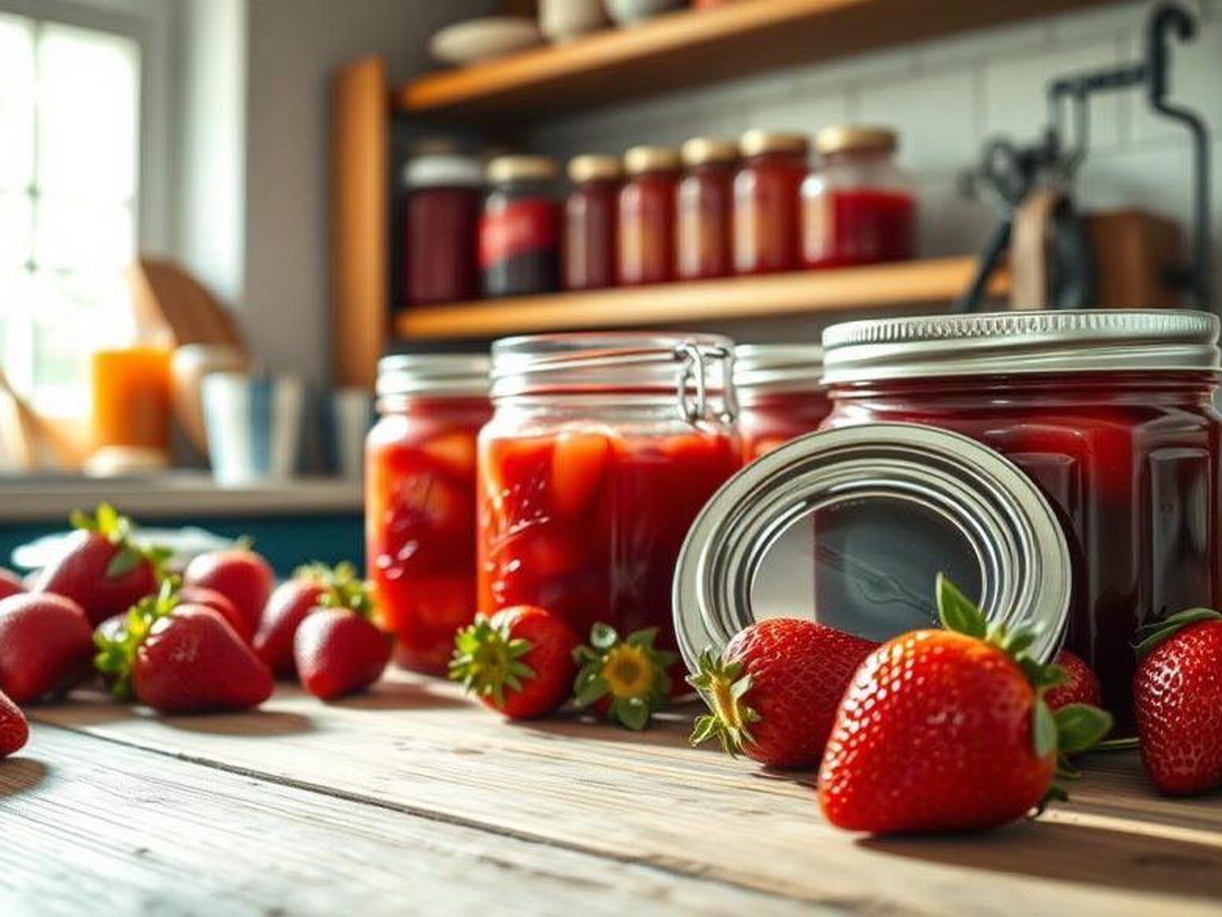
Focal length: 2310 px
Query: In terms of distance to the camera, which is greater: the large strawberry in foreground seen at (948, 731) or the jar filled with red jam seen at (1075, 445)?
Result: The jar filled with red jam
Query: The metal canning lid seen at (871, 540) is how far from the camera?
Result: 58.4 centimetres
Query: narrower than 3 centimetres, the large strawberry in foreground seen at (948, 731)? Reply YES or NO.
Result: NO
Query: I need the length of the metal canning lid seen at (871, 540).
Result: 9.6 centimetres
Query: Give the 3D distance separating the large strawberry in foreground seen at (948, 731) and the metal canning lid seen at (871, 540).
Result: 11.7 centimetres
